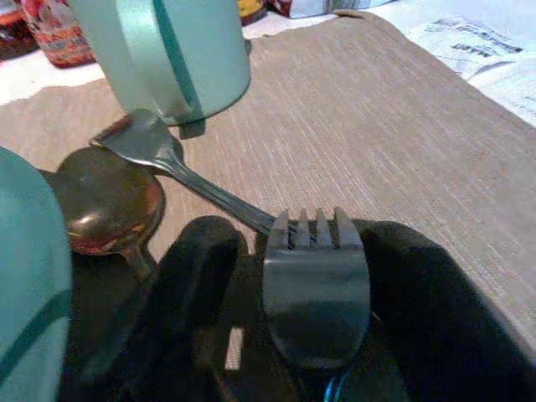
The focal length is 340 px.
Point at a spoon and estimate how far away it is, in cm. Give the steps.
Pixel: (107, 202)
Opposite edges: (84, 254), (127, 161)
Apparent size = sqrt((127 - 84)^2 + (254 - 161)^2) = 102 px
Physical size ≈ 4.0 cm
Distance from the camera = focal length * physical size / apparent size = 340 * 4.0 / 102 = 13.3 cm
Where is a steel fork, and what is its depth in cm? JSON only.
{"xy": [316, 284], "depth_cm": 8.5}
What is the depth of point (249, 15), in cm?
25.2
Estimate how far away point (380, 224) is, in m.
0.10
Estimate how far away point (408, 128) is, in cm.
15.1
